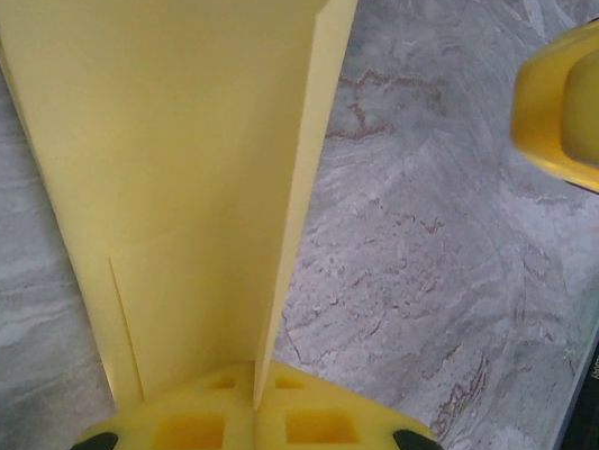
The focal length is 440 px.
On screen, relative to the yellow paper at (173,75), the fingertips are lower.
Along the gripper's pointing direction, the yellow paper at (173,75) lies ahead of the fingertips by 9 millimeters.
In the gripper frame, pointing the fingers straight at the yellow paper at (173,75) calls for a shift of 14 millimeters to the left and 61 millimeters up.
